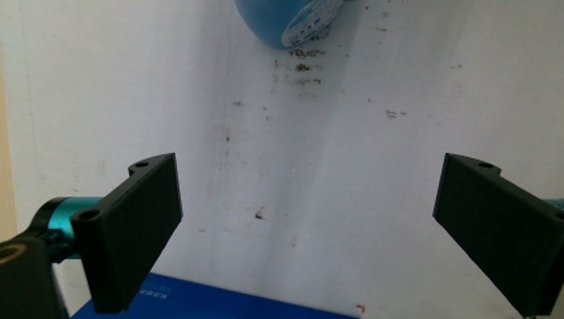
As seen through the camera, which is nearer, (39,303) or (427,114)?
(39,303)

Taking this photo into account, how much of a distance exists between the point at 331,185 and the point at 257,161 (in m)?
0.068

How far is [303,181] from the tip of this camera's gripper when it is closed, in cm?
14.1

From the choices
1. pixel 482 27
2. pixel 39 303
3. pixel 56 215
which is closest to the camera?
pixel 39 303

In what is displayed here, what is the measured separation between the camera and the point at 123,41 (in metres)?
0.238

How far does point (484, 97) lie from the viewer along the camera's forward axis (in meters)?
0.223

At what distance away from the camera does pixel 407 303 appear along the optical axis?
0.901ft

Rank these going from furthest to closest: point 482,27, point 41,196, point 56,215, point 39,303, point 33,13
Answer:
point 41,196 > point 33,13 > point 482,27 > point 56,215 > point 39,303

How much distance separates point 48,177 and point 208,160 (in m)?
0.162

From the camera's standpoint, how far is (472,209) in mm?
88

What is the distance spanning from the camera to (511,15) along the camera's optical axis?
0.208 metres

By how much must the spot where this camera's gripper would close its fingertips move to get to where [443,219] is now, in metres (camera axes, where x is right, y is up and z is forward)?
(0.049, -0.015, -0.009)

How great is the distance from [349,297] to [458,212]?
217 millimetres

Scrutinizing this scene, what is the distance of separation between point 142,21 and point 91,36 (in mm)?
48

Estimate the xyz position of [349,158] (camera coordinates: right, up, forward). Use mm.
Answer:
(57, 1, 245)

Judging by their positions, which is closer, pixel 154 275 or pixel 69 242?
pixel 69 242

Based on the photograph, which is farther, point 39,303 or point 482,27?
point 482,27

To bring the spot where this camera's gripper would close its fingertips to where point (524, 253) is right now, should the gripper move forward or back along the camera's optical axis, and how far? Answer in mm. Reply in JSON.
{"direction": "back", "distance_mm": 44}

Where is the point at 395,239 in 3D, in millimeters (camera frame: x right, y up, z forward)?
(102, -72, 259)

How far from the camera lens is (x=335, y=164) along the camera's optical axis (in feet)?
0.811

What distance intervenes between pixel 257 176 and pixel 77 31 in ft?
0.634

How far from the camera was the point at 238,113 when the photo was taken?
244mm

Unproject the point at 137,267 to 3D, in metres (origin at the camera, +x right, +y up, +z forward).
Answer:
(-0.036, -0.027, 0.072)

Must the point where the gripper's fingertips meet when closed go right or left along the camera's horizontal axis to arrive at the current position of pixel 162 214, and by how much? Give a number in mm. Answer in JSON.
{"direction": "left", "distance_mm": 45}

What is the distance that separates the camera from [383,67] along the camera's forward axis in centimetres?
22.5

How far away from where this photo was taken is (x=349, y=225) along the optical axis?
26.0cm

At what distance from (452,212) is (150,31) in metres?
0.247
